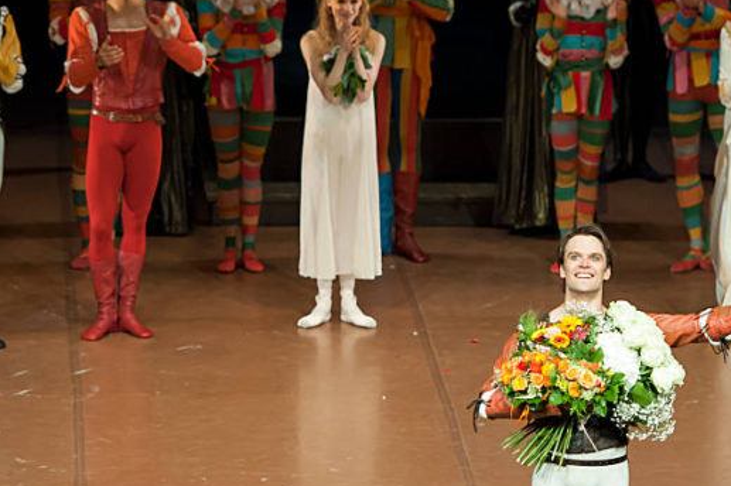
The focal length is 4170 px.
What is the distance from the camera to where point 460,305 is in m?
17.2

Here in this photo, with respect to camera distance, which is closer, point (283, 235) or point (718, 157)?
point (718, 157)

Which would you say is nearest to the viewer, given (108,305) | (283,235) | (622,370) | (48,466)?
(622,370)

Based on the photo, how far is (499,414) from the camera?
31.6 feet

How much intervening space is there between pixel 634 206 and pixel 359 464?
743cm

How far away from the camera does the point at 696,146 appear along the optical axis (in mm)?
18258

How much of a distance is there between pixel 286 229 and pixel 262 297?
94.3 inches

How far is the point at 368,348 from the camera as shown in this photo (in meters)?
16.0

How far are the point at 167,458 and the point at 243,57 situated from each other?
415cm

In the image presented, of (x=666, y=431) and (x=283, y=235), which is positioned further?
(x=283, y=235)

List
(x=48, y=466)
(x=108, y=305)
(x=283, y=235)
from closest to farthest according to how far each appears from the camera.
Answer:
(x=48, y=466), (x=108, y=305), (x=283, y=235)

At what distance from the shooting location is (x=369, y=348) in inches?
629

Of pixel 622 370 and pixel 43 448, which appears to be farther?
pixel 43 448

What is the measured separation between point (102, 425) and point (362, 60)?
257cm

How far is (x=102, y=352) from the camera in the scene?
15.8 metres

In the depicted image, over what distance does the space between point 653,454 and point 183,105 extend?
20.2 feet

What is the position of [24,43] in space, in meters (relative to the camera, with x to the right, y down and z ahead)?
(-2.17, -1.28, 26.61)

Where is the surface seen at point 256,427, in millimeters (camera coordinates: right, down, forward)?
(-369, 626, 14124)

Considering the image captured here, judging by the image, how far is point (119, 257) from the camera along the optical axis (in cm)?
1621

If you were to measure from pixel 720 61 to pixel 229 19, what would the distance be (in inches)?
90.6

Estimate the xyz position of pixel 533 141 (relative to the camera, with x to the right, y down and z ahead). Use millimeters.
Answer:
(783, -470, 19390)

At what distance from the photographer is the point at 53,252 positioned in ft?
61.8

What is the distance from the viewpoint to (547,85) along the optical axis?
60.3ft
